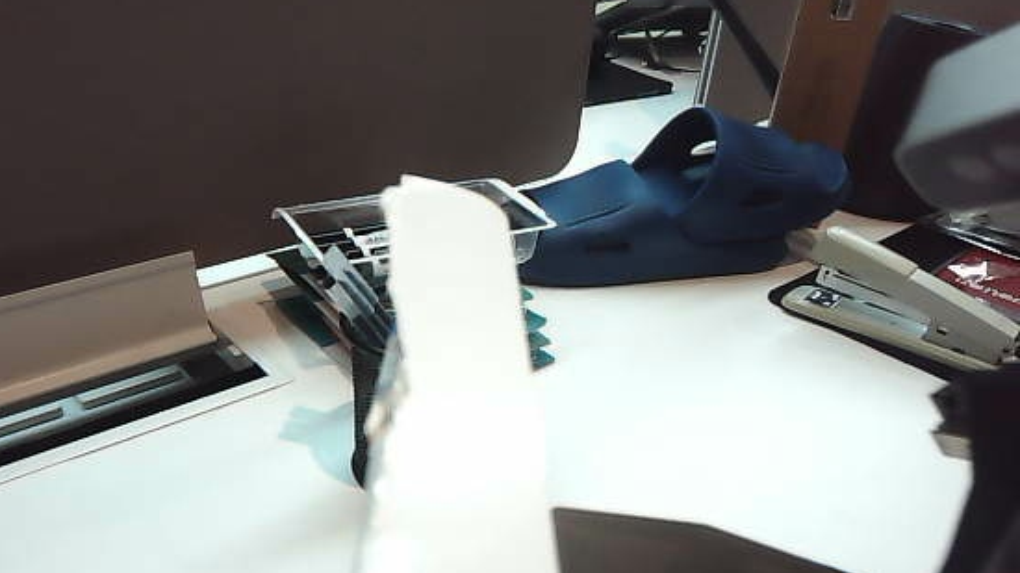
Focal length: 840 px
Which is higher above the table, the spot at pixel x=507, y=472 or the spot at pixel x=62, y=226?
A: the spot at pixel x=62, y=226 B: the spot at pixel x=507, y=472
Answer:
B
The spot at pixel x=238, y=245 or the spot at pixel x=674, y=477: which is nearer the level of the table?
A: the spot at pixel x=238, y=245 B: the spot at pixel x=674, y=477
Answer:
B
